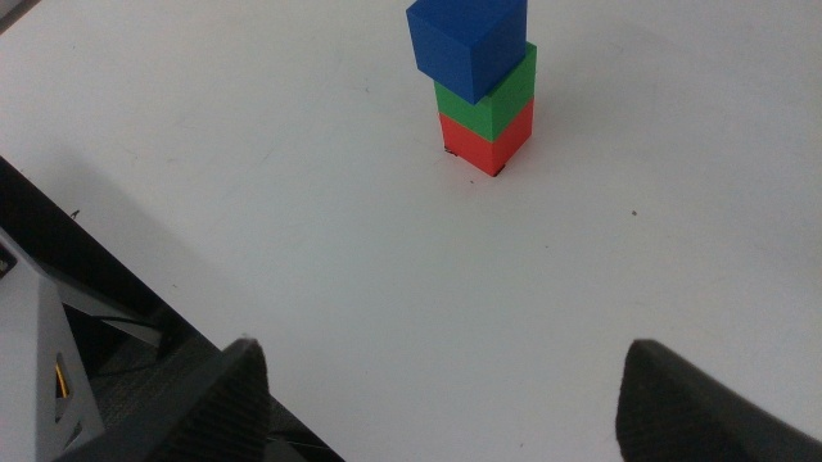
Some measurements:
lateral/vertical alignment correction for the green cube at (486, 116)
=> Right by 42 millimeters, up by 8 millimeters.
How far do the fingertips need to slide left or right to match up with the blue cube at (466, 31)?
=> Right by 24 millimeters.
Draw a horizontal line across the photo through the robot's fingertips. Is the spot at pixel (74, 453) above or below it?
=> Below.
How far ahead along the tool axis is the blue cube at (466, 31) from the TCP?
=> 247 millimeters.
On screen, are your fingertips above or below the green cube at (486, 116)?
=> Below.
